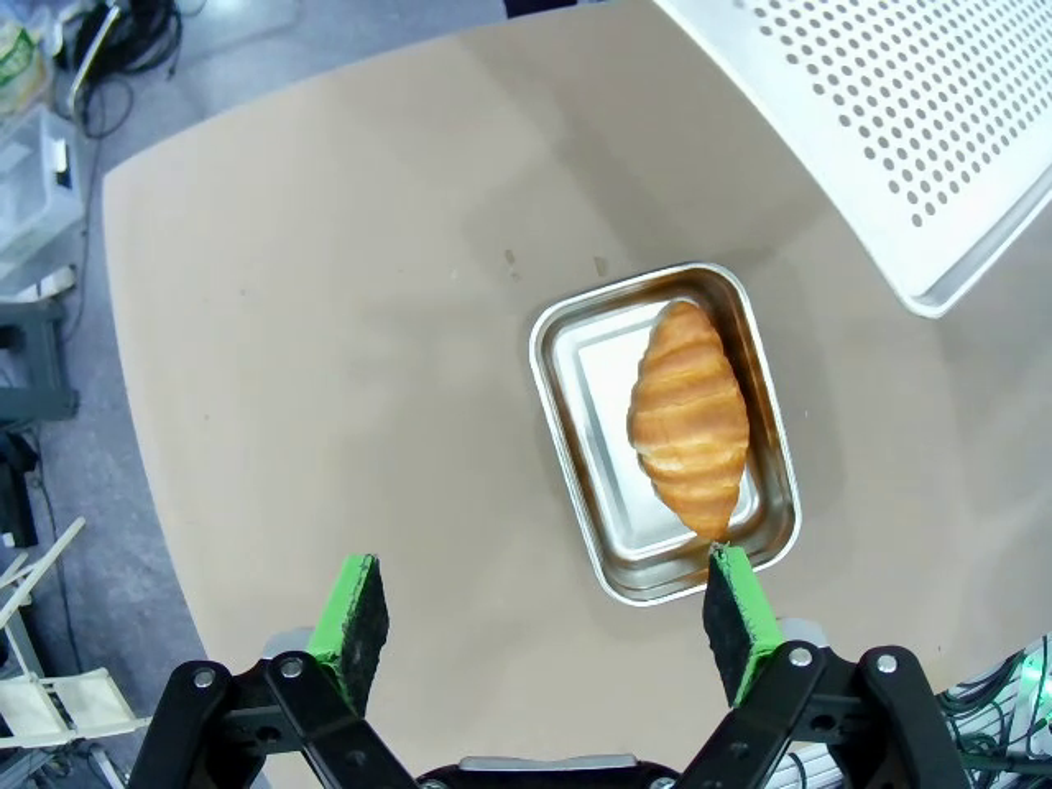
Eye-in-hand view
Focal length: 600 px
how wide the bread is? I need it in m. Tell me briefly.
My estimate is 0.071 m.

Looking at this picture, how long is the bread? I need it in m. Tell me briefly.
Approximately 0.121 m.

Straight-line distance, the bread near (687, 419) to the container near (589, 337)? I need it in m. Tell me briefly.
0.082 m or so.

